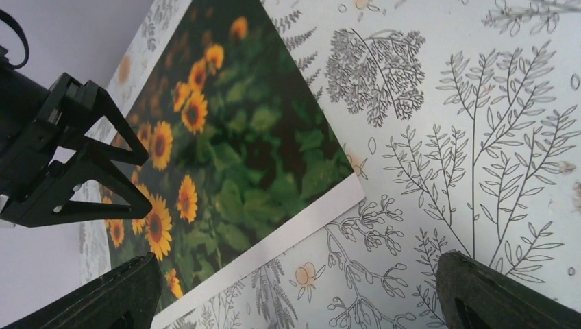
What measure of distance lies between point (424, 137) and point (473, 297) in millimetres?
88

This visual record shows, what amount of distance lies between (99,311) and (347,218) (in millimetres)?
129

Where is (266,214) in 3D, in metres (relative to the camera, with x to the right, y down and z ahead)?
(-0.019, 0.037, 0.216)

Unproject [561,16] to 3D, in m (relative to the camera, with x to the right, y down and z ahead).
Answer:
(0.106, -0.058, 0.116)

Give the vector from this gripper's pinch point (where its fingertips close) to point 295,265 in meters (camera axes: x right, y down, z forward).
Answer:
(0.001, 0.032, 0.099)

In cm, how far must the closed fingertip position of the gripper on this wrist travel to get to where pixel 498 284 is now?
5.4

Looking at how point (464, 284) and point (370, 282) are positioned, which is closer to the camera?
point (464, 284)

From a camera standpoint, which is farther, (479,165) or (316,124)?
(316,124)

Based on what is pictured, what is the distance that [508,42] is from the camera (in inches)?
4.99

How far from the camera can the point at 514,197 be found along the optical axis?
12.1 cm

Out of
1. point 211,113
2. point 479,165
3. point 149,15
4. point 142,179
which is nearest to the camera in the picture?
point 479,165

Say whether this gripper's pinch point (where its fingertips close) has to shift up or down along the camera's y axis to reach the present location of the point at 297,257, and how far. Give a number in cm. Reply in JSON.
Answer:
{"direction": "down", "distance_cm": 2.7}

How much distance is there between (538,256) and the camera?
11.5 cm

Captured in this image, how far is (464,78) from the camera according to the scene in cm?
13.7

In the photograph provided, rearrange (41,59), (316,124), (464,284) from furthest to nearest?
1. (41,59)
2. (316,124)
3. (464,284)

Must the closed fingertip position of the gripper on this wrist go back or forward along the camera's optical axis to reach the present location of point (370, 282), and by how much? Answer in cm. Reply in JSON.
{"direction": "forward", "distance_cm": 6.4}

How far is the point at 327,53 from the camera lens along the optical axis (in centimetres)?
19.1

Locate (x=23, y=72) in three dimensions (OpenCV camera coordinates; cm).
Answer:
(-44.7, -15.2, 49.0)

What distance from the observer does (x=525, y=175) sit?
0.119 meters

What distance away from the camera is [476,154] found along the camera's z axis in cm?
13.1

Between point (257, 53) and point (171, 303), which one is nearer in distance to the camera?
point (257, 53)

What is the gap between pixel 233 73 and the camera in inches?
10.11

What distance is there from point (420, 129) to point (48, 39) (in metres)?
0.561

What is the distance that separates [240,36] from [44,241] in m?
0.512

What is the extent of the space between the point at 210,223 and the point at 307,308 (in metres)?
0.118

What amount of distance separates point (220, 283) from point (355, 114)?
176 millimetres

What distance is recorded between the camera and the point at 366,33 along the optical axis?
0.173 metres
